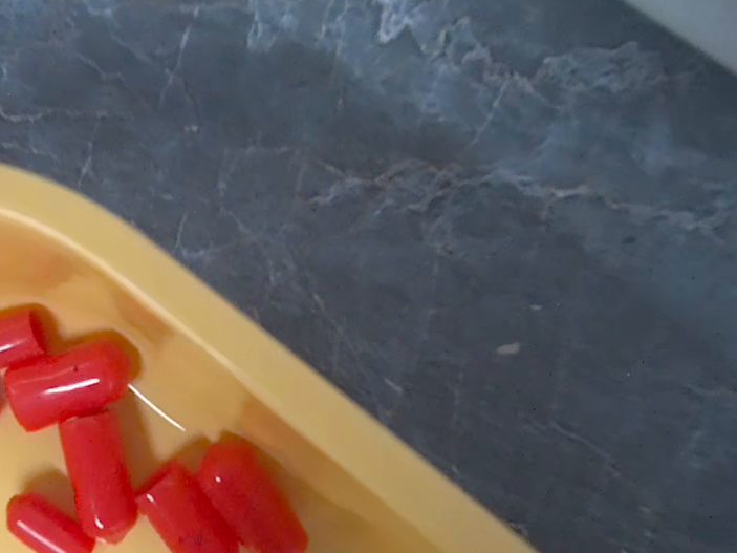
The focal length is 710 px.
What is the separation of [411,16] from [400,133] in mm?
21

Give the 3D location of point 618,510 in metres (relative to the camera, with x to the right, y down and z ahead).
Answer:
(0.044, 0.043, 0.156)

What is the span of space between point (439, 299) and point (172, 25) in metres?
0.075

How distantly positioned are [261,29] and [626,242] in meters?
0.080

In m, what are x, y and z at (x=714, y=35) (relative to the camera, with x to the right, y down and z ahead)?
(0.058, -0.040, 0.170)

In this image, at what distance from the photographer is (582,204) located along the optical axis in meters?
0.161

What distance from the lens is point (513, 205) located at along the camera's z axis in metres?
0.158

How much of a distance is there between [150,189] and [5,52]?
4.2 cm

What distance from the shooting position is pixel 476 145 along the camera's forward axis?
0.158 metres

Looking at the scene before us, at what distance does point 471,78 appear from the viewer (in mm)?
159

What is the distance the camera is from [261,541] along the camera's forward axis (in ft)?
0.427

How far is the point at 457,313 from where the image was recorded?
0.505 ft

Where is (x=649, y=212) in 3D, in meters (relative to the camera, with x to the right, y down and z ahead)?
(0.048, -0.010, 0.164)

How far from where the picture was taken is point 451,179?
0.156m

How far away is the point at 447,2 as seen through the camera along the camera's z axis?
0.525 ft

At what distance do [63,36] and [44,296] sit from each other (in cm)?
5.3

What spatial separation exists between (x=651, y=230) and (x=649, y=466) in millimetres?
42

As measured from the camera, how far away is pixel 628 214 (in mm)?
163
